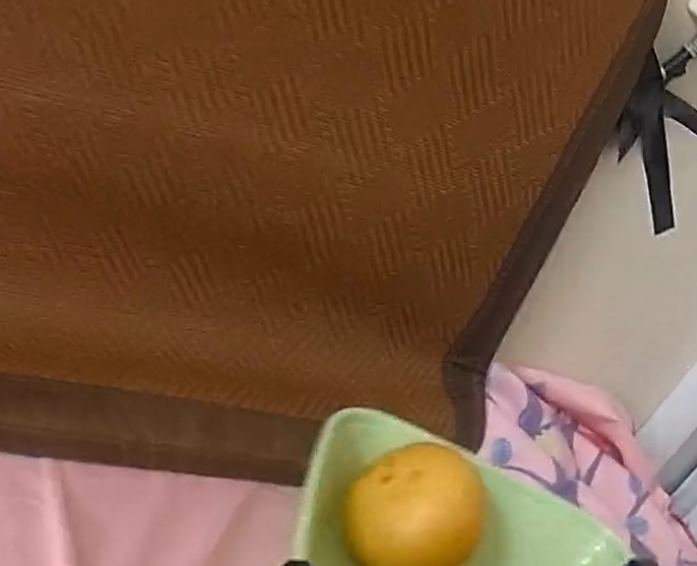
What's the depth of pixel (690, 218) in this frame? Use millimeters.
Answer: 517 mm
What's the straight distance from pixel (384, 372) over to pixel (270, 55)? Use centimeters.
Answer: 20.3 cm
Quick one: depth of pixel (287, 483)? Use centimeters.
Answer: 36.7 cm
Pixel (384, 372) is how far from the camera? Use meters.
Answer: 0.450 m
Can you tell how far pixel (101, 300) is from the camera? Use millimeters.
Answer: 363 mm
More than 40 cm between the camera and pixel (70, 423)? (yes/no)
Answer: no
